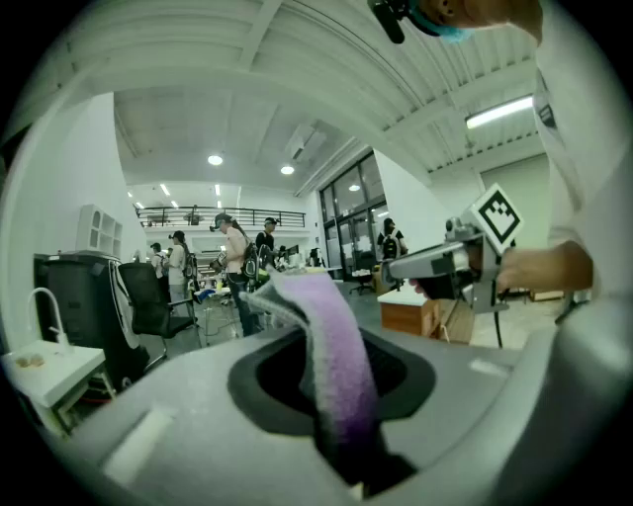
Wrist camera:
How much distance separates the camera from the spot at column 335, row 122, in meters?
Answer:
1.349 m
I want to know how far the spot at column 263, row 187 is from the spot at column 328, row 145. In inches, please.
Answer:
129.7 in
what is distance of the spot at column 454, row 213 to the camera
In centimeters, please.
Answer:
247.0 cm
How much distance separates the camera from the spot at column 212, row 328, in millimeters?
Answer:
1862 mm
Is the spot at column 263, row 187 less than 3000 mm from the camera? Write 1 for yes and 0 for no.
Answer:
0
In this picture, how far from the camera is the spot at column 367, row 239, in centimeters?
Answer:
487.7 cm
